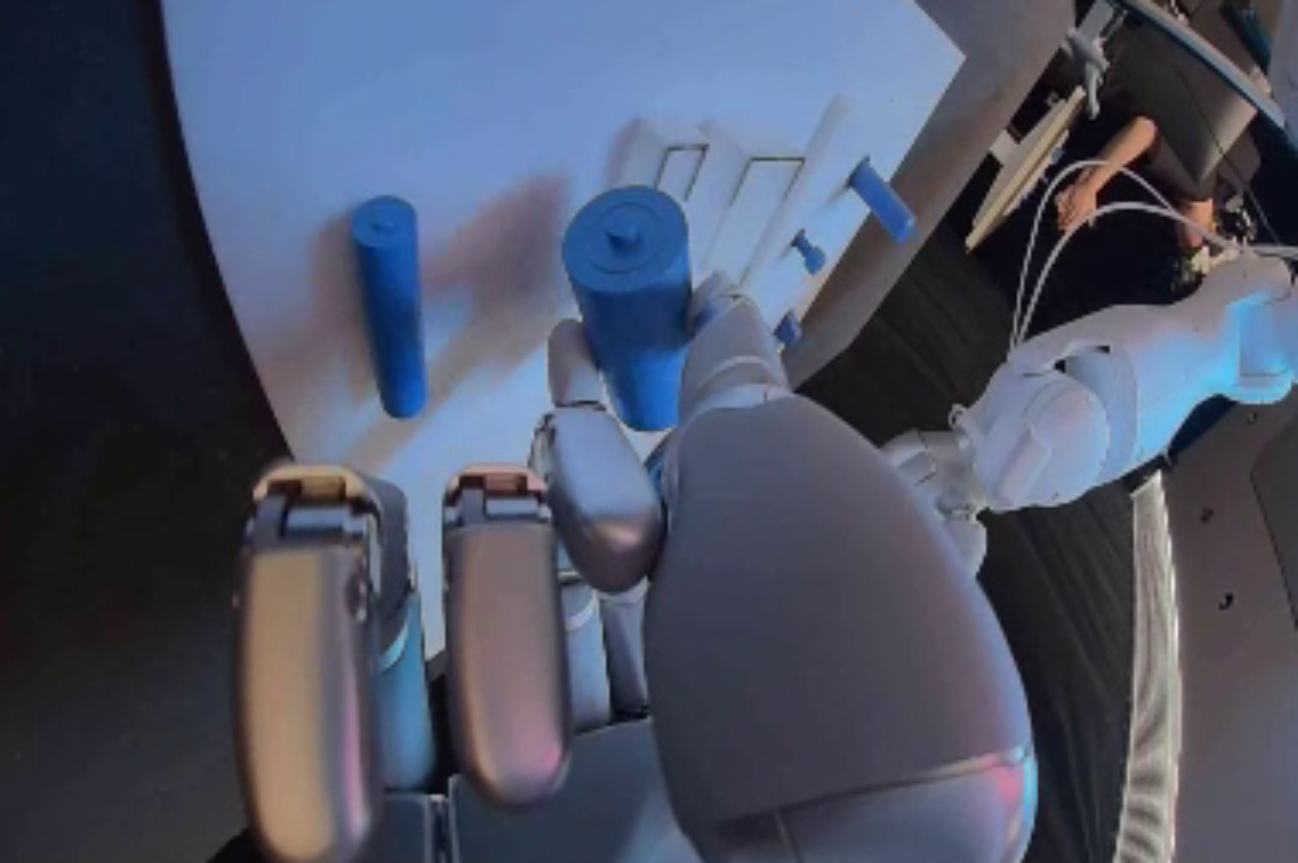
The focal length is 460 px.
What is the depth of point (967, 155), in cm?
44.8
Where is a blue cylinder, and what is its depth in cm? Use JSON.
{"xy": [385, 227], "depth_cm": 7.9}
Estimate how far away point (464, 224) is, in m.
0.11
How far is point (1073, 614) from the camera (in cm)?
131.0
